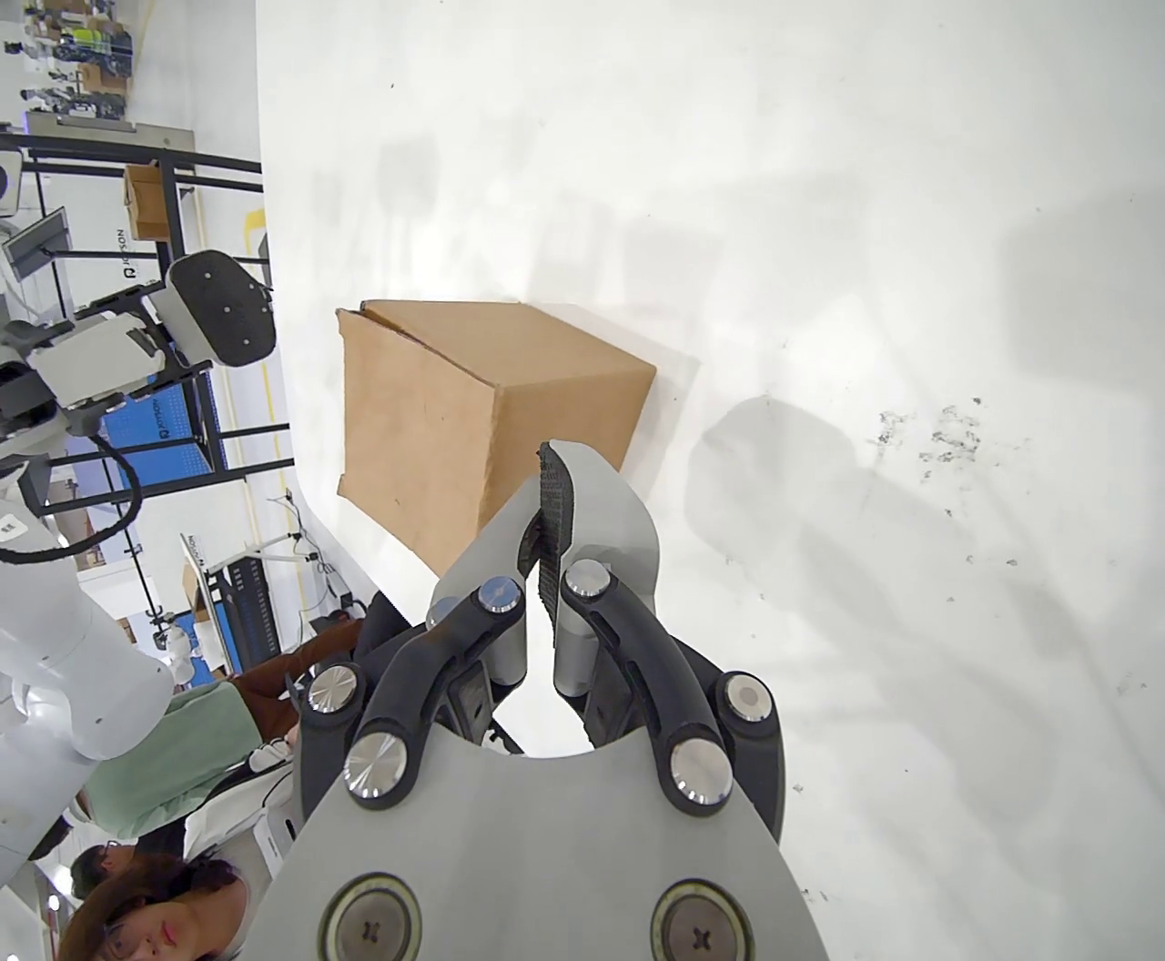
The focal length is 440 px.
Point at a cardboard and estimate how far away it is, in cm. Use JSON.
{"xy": [455, 395], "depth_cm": 13.2}
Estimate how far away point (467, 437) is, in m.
0.13
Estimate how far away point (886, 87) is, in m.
0.10
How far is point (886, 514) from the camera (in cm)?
12.3
